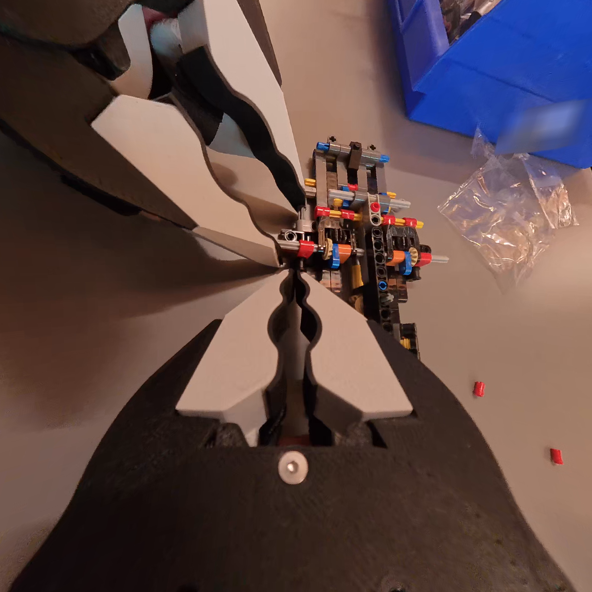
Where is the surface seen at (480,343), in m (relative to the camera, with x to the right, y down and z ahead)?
(0.145, 0.038, 0.196)

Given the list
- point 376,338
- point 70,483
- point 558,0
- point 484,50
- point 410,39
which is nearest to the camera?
point 376,338

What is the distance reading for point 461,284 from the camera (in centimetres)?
20.4

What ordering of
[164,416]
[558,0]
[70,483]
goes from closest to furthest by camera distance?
[164,416], [70,483], [558,0]

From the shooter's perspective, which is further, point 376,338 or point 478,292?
point 478,292

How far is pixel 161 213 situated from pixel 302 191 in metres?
0.08

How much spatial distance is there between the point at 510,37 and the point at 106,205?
0.27m

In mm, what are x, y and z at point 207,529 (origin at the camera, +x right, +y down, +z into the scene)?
(-15, 39, 41)

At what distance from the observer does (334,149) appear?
0.17m

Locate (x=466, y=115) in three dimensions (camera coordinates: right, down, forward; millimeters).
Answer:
(153, -162, 223)

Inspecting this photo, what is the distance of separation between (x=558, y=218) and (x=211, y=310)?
0.35 metres

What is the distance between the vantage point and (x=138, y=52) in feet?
0.29

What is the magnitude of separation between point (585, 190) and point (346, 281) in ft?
1.17

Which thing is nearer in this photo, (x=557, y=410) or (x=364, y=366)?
(x=364, y=366)

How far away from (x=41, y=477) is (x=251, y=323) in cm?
11.5

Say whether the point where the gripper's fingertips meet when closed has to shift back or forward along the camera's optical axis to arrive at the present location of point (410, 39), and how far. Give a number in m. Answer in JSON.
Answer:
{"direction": "forward", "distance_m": 0.047}

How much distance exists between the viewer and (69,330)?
120 mm

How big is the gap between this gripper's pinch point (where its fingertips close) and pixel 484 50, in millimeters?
199

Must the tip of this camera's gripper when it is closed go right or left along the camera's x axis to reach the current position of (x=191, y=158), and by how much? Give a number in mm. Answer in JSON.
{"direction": "left", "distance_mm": 39}

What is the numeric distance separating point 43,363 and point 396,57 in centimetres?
36.4

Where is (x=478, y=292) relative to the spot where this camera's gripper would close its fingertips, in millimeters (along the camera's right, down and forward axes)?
(152, 12, 55)

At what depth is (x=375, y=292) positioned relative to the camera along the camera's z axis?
0.14 m

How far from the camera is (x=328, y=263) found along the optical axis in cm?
15.4

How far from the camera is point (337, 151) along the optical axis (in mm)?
174

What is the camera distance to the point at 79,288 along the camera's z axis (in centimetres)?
12.5

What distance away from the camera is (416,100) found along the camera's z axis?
0.21 m

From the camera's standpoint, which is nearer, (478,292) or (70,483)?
(70,483)
